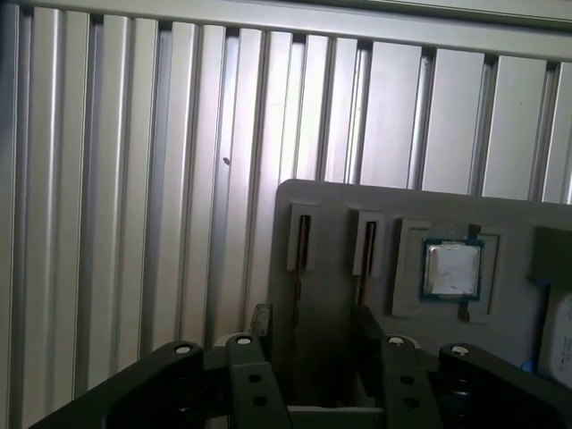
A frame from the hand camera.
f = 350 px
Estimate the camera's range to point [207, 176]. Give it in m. It's roughly 0.215 m from the lens.
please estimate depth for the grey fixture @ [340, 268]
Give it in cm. Around 21.2 cm.
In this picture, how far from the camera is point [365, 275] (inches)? I'd say 7.6 in.
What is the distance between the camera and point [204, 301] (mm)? That's 221 mm.
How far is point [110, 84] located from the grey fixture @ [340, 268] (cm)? They're about 17.6 cm apart.
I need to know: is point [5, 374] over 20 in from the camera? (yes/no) No
